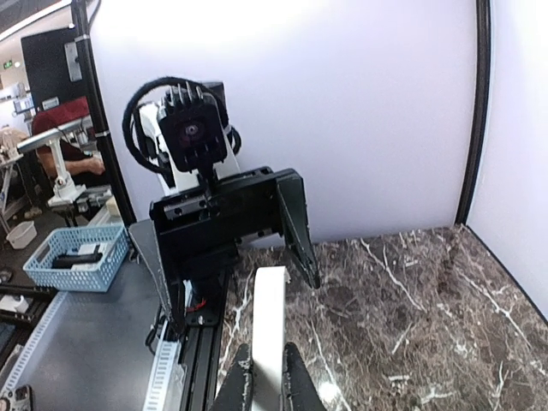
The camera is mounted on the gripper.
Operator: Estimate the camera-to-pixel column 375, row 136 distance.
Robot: 70.3 centimetres
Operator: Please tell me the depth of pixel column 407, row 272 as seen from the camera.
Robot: 63.6 centimetres
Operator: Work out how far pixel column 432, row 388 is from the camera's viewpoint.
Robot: 37.6 centimetres
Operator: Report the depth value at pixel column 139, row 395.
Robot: 41.7 centimetres
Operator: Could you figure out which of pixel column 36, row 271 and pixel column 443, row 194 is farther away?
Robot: pixel column 443, row 194
